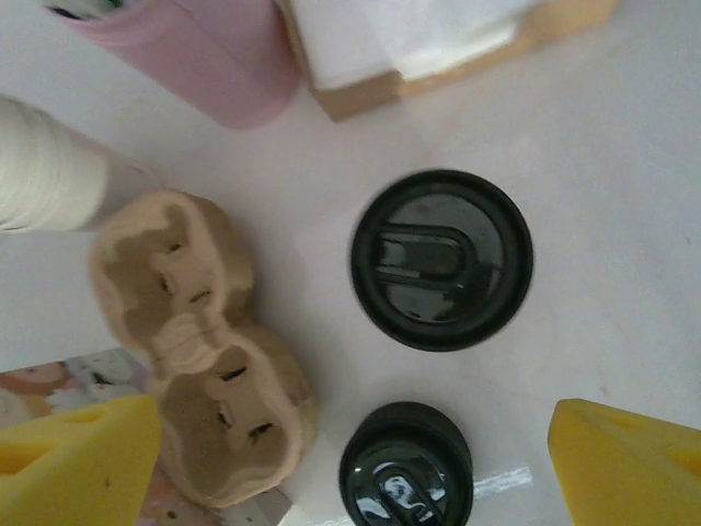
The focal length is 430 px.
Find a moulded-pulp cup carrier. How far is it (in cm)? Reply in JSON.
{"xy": [203, 341], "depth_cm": 28.0}
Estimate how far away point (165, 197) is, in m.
0.30
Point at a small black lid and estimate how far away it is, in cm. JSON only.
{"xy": [405, 466], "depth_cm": 27.0}
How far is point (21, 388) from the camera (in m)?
0.28
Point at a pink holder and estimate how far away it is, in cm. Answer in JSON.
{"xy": [209, 45], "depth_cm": 25.4}
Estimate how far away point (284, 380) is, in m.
0.27
